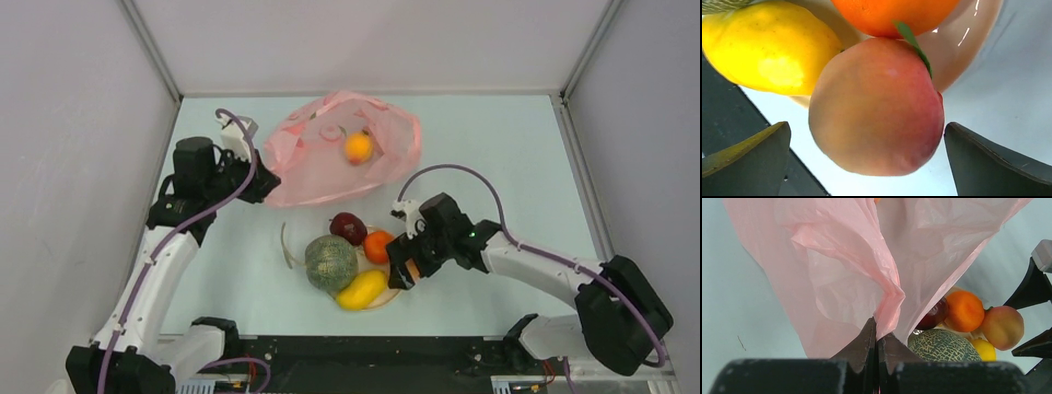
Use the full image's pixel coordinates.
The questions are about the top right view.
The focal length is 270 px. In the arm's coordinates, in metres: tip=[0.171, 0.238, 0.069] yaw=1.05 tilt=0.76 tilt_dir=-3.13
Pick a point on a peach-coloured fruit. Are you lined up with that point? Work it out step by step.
Peach-coloured fruit: pixel (877, 108)
Where the gripper would land if lowered straight down: (867, 126)
Offset right in the picture ≈ 0.019 m
Offset up in the picture ≈ 0.020 m
Picture right, in the arm's axes = (cos(yaw), sin(yaw)) = (cos(1.05), sin(1.05)) = (0.498, 0.867)
Picture up, in the arm's axes = (-sin(yaw), cos(yaw)) = (-0.867, 0.498)
Move = offset right × picture right + offset up × picture up = 0.019 × (0.498, 0.867) + 0.020 × (-0.867, 0.498) = (-0.008, 0.026) m
New position = tip + move = (0.171, 0.238) + (-0.008, 0.026) = (0.163, 0.264) m
Length of the move = √((-0.008)² + 0.026²) = 0.027 m
Lined up (within 0.02 m)? 0.027 ≥ 0.02, so no
